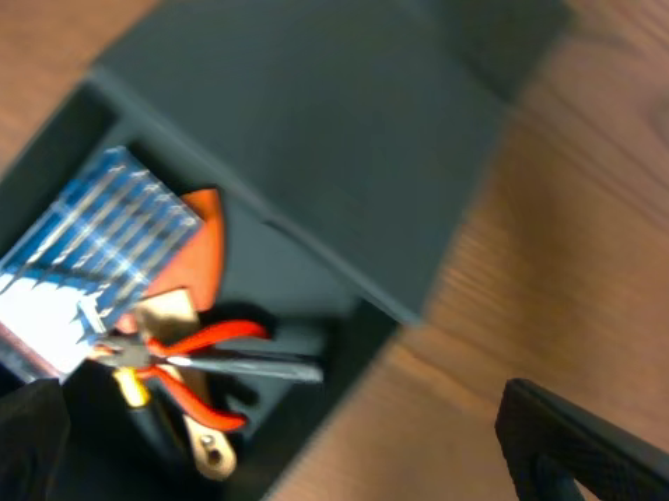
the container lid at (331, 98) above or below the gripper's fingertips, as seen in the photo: Above.
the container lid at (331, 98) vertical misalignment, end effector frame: 4.4 centimeters up.
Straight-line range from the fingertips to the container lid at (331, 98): 19.3 centimeters.
